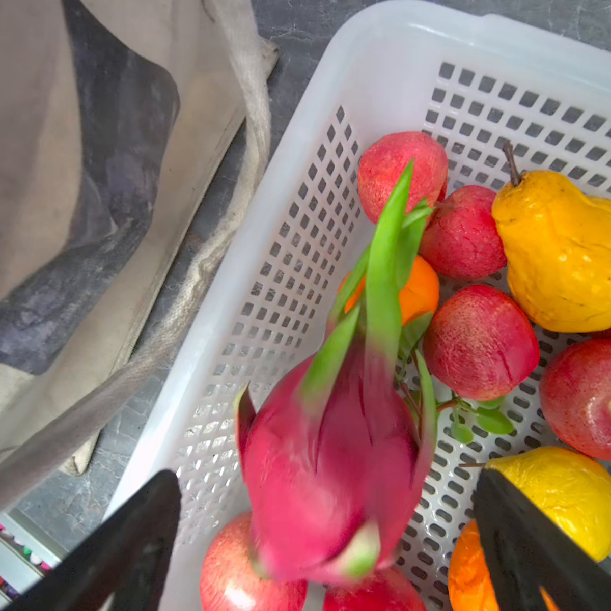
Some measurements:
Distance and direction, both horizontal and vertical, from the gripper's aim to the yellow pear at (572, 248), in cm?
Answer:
Right by 11.8 centimetres, then up by 3.3 centimetres
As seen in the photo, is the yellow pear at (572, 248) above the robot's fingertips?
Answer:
Yes
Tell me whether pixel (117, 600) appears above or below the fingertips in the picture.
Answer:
Below
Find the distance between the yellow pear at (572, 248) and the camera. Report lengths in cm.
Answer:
16.2 centimetres
